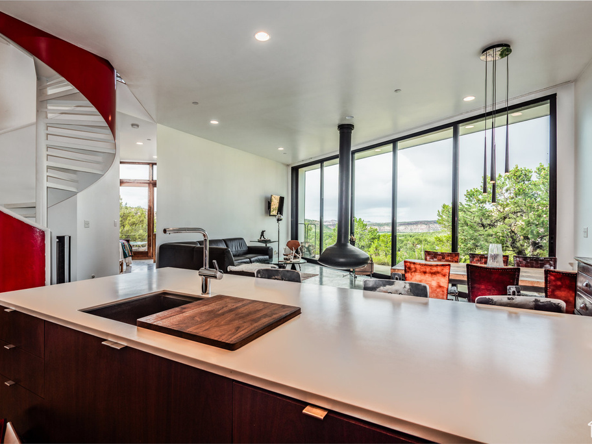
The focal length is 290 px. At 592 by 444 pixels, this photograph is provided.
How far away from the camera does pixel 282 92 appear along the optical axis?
388 centimetres

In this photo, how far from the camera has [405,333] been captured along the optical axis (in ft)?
3.30

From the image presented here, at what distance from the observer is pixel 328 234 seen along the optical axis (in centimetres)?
760

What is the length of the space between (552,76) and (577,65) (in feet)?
0.85

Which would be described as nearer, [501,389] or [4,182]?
[501,389]

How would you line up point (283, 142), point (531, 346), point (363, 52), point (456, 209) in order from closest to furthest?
point (531, 346), point (363, 52), point (456, 209), point (283, 142)

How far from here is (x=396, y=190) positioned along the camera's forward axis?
222 inches

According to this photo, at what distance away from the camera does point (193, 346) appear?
856 mm

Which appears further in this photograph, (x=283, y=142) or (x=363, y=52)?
(x=283, y=142)

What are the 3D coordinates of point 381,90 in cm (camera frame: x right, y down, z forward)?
(110, -170, 383)

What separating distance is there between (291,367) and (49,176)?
3987 mm

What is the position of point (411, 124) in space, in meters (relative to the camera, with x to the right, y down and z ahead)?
(1.98, -1.68, 5.10)

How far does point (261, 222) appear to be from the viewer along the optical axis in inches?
311

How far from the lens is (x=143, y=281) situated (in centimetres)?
181

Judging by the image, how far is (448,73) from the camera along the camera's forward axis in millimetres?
3392

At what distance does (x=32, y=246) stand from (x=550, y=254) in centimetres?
594

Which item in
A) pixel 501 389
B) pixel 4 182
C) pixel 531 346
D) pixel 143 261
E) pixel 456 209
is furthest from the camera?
pixel 143 261

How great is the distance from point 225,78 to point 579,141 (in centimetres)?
410

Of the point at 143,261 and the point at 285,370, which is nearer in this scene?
the point at 285,370

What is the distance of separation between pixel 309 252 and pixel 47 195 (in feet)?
19.6

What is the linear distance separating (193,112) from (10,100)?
235 cm

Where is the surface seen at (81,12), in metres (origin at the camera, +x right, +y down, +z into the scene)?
(-1.77, -1.73, 2.34)

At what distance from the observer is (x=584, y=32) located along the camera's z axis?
271 centimetres
